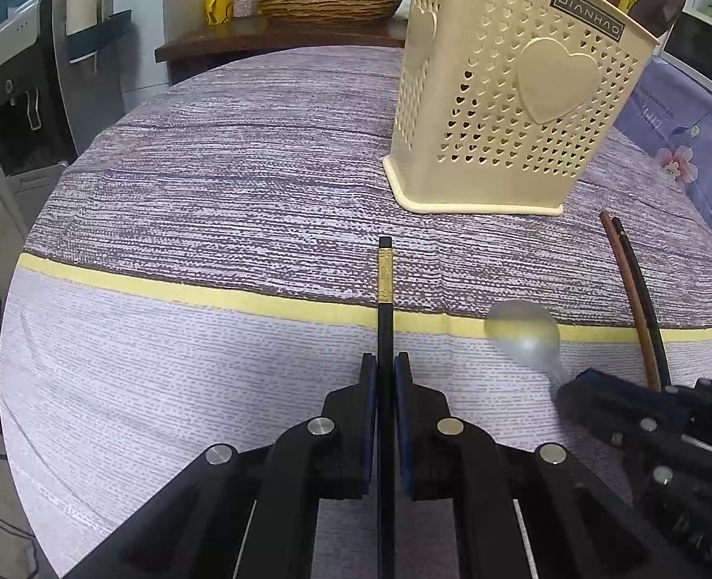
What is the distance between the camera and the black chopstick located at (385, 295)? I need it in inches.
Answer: I'd say 5.9 inches.
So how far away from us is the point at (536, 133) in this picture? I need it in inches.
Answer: The point at (536, 133) sits about 5.9 inches away.
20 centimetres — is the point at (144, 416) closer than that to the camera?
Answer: Yes
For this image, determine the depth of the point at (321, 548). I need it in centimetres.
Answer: Roughly 8.8 centimetres from the viewpoint.
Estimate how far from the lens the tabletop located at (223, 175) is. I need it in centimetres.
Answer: Depth: 19.9 centimetres.
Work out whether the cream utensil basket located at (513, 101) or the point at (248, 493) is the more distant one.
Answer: I think the cream utensil basket located at (513, 101).
